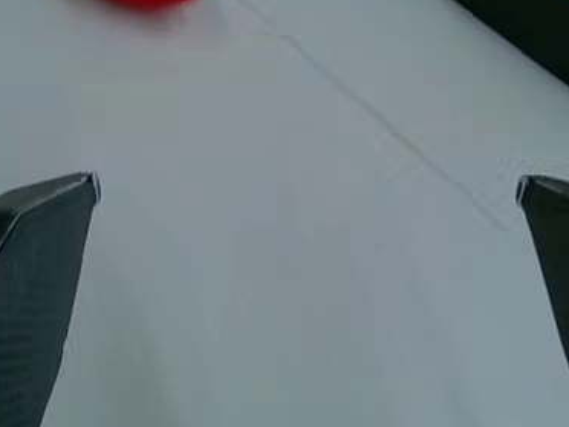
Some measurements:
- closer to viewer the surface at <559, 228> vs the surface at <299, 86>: the surface at <559, 228>
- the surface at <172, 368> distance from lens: 18 centimeters
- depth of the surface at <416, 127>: 34 centimeters
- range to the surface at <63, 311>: 9 centimeters
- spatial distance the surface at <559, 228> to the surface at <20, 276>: 7 centimeters
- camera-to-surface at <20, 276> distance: 7 centimeters
